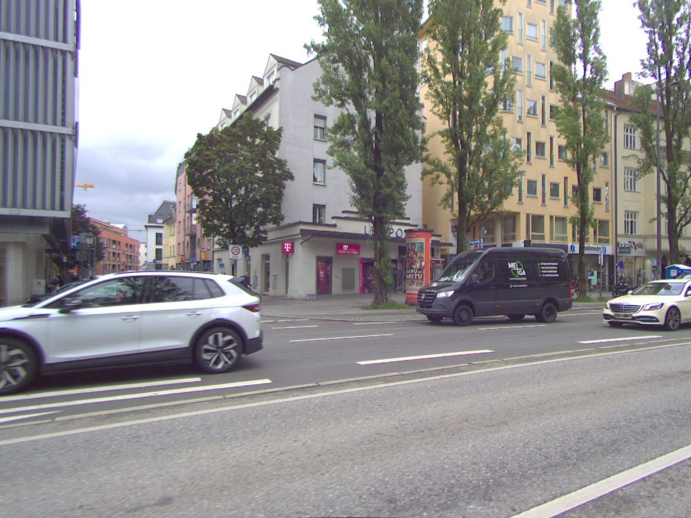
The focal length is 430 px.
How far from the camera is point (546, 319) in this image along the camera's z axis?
49.6ft

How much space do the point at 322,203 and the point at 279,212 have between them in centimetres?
643

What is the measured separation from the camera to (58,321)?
5.89 metres

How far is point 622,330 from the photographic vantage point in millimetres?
11610

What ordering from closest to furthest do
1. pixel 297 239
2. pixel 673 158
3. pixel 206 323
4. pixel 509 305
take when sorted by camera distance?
pixel 206 323 < pixel 509 305 < pixel 297 239 < pixel 673 158

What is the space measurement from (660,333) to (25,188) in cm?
2582

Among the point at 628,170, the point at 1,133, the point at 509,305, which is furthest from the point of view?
the point at 628,170

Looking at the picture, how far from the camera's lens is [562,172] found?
35.0m

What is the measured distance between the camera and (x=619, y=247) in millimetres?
36528

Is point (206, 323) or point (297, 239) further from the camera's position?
point (297, 239)

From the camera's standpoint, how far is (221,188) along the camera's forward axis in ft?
78.9

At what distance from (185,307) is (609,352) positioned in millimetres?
7282

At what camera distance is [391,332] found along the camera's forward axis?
1130 cm

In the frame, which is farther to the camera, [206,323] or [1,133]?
[1,133]

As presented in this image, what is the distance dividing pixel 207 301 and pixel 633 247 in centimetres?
4216

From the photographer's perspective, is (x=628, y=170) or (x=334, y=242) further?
(x=628, y=170)

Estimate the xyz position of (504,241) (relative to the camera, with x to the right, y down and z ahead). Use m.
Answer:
(12.89, -1.34, 34.28)

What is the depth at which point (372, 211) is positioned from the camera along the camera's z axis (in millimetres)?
20799

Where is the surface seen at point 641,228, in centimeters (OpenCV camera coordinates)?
(2699, -272, 3830)

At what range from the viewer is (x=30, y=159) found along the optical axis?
69.1 feet

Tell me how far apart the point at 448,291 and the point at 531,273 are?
3.40 metres

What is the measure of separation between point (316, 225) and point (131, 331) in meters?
22.2

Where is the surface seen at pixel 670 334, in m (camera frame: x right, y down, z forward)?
(7.65, 1.72, 9.89)
